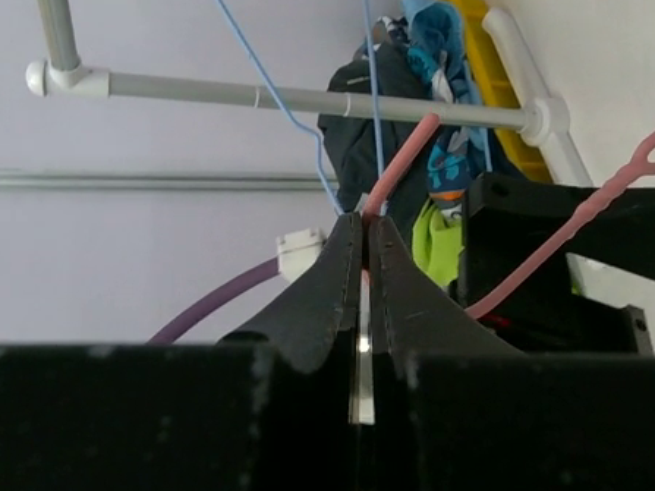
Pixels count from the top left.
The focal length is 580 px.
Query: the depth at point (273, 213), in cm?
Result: Roughly 113.8 centimeters.
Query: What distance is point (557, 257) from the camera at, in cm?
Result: Close to 23.7 centimeters.
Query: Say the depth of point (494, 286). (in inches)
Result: Its depth is about 8.6 inches.
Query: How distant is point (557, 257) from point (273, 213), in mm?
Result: Roughly 927 millimeters.
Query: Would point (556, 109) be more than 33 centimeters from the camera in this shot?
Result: yes
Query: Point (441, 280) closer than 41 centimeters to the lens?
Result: no
